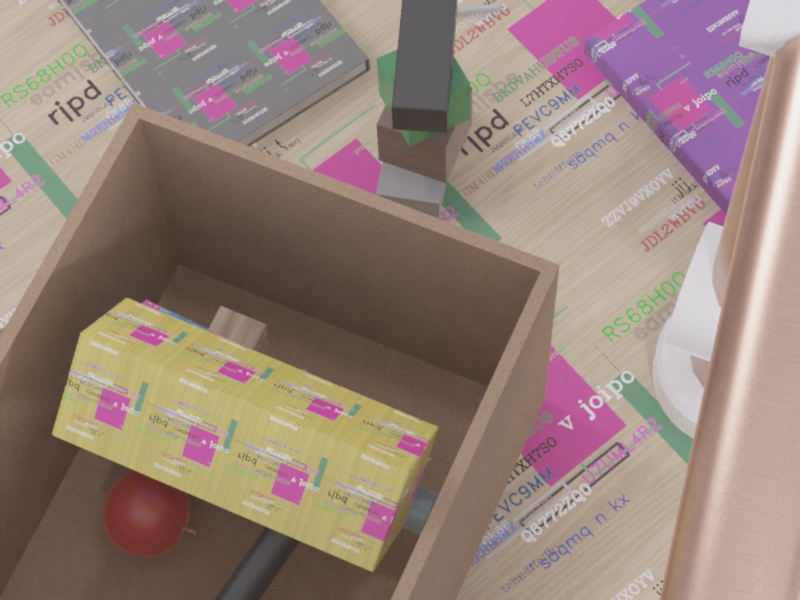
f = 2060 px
The range from the camera to the box @ (244, 432) is 4.0 feet.
Of the two, point (752, 398) and point (720, 274), the one nearest the camera is point (752, 398).
The block @ (424, 65) sits 4.7 feet from the camera.
The estimated depth of point (325, 87) from the camera is 5.2 feet.
Looking through the camera, point (39, 596) is about 4.7 feet away.
